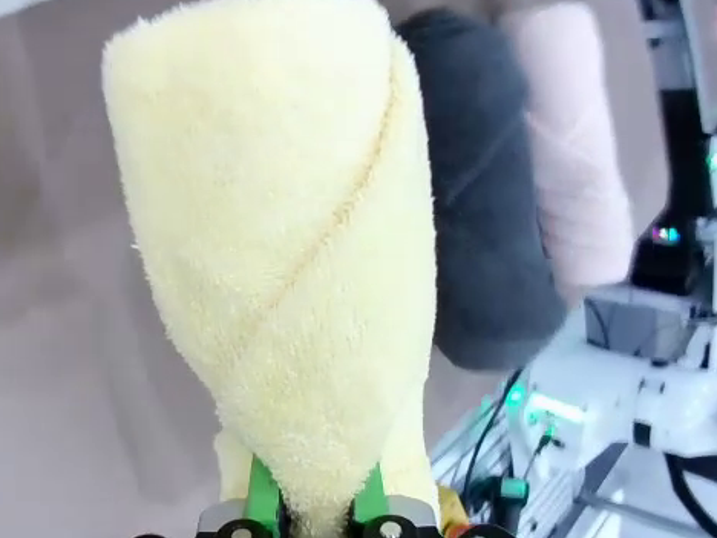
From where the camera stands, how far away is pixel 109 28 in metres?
0.205

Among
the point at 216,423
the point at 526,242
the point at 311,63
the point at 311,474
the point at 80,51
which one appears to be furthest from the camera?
the point at 526,242

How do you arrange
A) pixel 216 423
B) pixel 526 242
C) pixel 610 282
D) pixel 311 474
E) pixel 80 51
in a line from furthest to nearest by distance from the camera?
pixel 610 282 > pixel 526 242 > pixel 216 423 > pixel 80 51 > pixel 311 474

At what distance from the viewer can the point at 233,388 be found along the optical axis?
0.111 m

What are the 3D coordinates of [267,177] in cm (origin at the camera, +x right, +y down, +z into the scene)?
(-1.6, -1.6, 9.7)

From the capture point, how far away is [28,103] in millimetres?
186

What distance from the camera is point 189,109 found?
94mm

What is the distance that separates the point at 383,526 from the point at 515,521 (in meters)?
0.632

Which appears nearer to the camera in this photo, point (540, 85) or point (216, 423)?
point (216, 423)

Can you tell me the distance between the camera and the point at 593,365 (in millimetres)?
689

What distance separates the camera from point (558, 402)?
0.687 meters

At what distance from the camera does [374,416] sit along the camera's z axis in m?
0.113

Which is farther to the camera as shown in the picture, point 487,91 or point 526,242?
point 526,242

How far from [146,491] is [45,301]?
0.334 ft

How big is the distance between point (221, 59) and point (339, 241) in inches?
1.55

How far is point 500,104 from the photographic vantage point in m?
0.264

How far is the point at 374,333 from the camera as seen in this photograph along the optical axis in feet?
0.355

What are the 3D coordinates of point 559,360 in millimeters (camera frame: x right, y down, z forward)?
(278, 121, 721)

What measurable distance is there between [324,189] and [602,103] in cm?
34.3

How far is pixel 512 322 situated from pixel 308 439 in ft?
0.705

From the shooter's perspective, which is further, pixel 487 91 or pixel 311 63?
pixel 487 91

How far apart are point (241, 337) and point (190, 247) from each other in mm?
20

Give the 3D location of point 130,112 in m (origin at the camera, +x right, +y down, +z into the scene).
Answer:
(-0.043, -0.031, 0.098)
